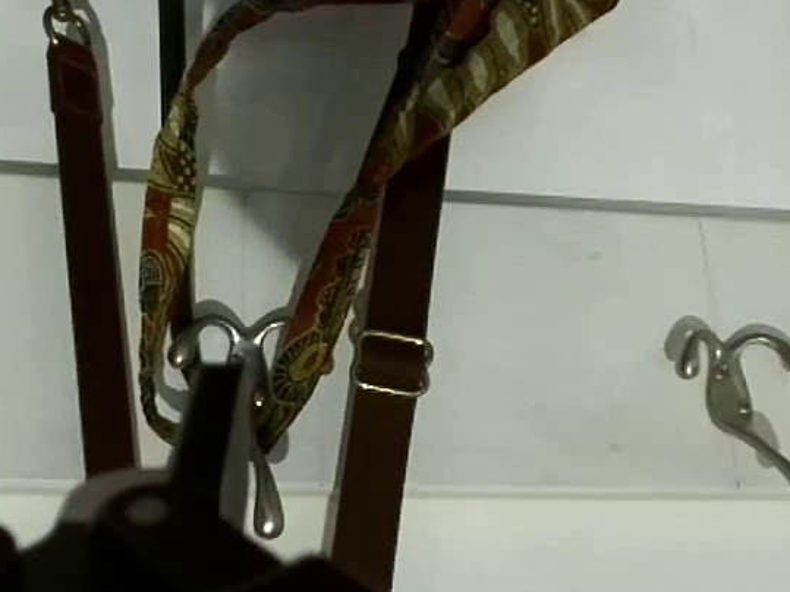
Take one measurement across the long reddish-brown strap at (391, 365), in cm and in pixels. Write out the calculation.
True size ≈ 3.0 cm
Edges: (354, 360), (427, 370)
Size in pixels = √((427 − 354)² + (370 − 360)²) = 74 px
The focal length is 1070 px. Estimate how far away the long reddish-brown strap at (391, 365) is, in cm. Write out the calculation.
Distance = focal length × true size ÷ size in pixels = 1070 × 3.0 ÷ 74 = 43.4 cm
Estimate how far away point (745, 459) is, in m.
0.49
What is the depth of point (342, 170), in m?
0.51
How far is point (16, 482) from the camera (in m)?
0.43
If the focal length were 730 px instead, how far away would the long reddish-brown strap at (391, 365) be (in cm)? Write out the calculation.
Distance = focal length × true size ÷ size in pixels = 730 × 3.0 ÷ 74 = 29.6 cm
